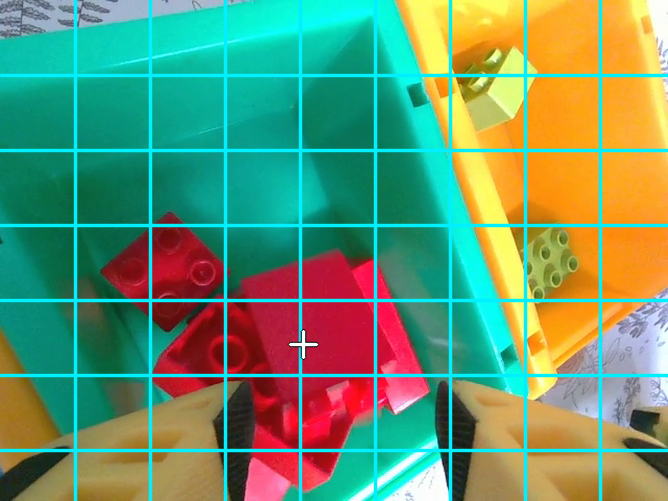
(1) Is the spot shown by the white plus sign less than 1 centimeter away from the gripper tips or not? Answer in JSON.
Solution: {"result": false}
